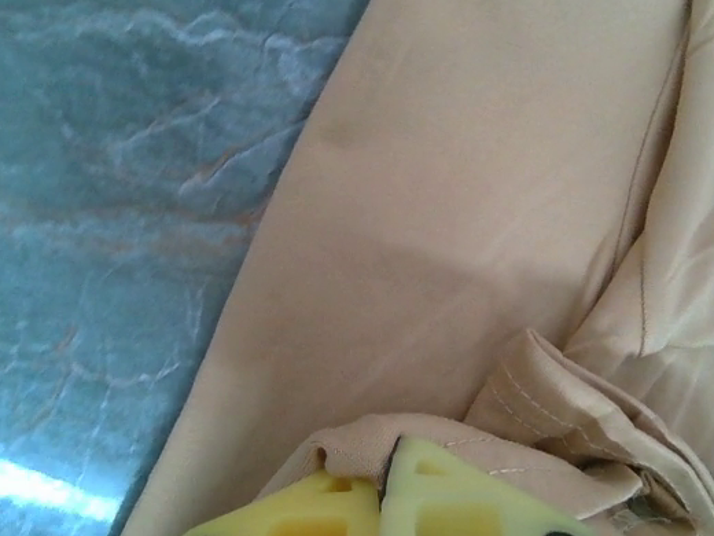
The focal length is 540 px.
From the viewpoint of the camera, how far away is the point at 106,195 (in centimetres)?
10.1

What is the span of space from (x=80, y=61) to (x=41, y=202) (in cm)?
2.6

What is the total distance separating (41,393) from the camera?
107mm

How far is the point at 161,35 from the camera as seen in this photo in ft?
0.320

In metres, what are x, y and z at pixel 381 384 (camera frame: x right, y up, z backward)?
(0.006, -0.029, -0.132)

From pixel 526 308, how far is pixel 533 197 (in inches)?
1.16

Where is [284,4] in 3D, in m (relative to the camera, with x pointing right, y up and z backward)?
(-0.014, 0.050, -0.103)

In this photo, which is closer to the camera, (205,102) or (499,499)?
(499,499)

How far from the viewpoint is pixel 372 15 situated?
109mm

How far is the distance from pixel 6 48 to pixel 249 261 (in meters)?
0.055

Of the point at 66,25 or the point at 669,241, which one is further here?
the point at 669,241

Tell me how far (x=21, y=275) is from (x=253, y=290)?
0.043 metres

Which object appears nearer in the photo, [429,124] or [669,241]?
[429,124]

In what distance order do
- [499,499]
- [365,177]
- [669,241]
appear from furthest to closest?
[669,241] → [365,177] → [499,499]

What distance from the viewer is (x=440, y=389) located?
13.9cm

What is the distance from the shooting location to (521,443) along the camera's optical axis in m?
0.137

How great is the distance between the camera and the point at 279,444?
0.422 ft

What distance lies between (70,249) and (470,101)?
8.8cm

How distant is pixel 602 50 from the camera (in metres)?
0.129

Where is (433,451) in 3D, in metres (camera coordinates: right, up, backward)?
(0.013, -0.030, -0.088)

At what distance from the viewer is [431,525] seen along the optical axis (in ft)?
0.232

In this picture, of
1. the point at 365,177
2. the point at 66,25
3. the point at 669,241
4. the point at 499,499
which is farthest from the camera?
the point at 669,241

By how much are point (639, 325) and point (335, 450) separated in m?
0.099
